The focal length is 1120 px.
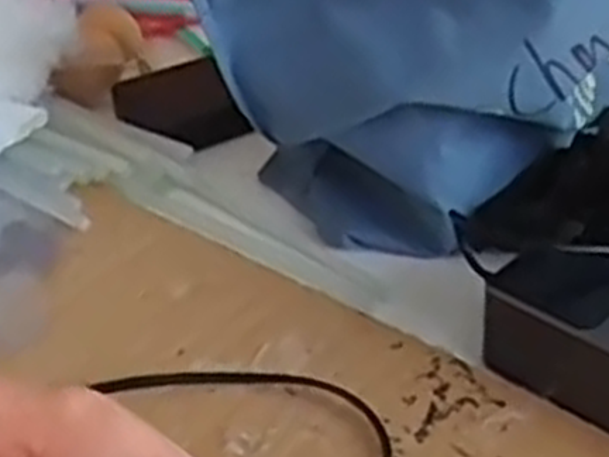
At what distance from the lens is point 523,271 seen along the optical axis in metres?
0.527

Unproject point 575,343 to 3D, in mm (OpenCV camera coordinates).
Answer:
(115, 48, 469)

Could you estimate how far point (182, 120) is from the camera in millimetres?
751

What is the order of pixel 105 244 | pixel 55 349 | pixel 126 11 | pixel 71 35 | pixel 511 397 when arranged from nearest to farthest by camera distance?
1. pixel 511 397
2. pixel 55 349
3. pixel 105 244
4. pixel 71 35
5. pixel 126 11

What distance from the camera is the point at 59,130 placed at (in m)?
0.671

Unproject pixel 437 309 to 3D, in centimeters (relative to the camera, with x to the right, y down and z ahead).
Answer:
(6.6, 4.0, 55.3)

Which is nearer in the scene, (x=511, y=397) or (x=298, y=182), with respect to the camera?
(x=511, y=397)

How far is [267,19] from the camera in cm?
51.9

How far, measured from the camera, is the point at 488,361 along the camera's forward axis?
0.518 meters

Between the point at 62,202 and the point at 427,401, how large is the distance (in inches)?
9.85

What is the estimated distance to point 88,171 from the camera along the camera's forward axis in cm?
65.5

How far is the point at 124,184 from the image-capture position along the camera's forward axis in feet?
2.149

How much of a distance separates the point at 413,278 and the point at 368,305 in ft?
0.089

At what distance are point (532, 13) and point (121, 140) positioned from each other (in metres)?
0.279

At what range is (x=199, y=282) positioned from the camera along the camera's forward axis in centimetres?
58.4

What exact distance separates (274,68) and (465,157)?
0.107 metres

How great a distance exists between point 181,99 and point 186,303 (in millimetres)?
212

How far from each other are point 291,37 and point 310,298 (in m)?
0.133

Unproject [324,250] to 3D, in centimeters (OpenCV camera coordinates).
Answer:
(1.1, 1.2, 60.3)

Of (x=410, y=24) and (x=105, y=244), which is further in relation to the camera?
(x=105, y=244)

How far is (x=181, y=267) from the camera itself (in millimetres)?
597

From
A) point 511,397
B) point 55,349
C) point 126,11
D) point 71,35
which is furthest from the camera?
point 126,11
